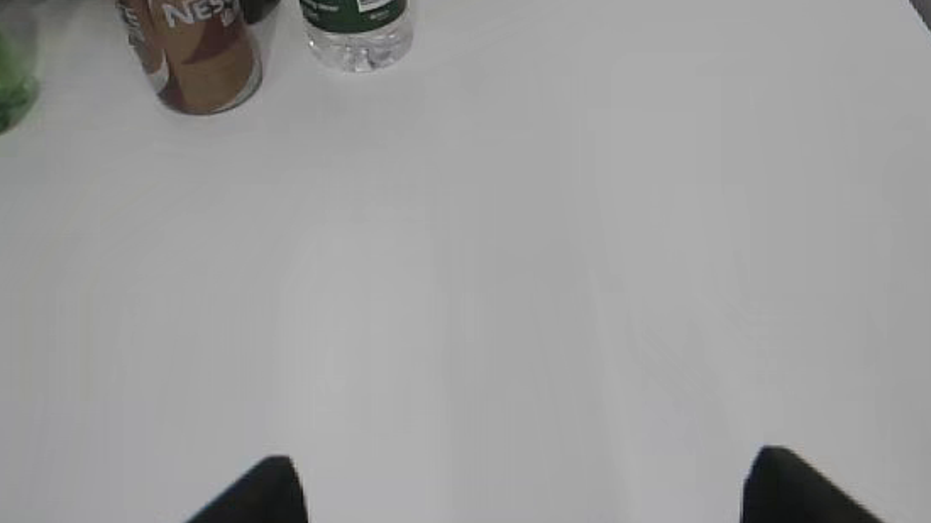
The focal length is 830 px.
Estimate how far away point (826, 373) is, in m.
0.26
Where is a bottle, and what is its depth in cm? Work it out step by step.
Pixel: (358, 19)
Edges: (305, 20), (410, 20)
Size in pixels = 410 - 305 = 105 px
Physical size ≈ 4.2 cm
Depth = focal length × physical size / size in pixels = 830 × 4.2 / 105 = 33.2 cm
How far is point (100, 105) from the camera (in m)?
0.33
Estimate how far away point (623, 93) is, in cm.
33.3
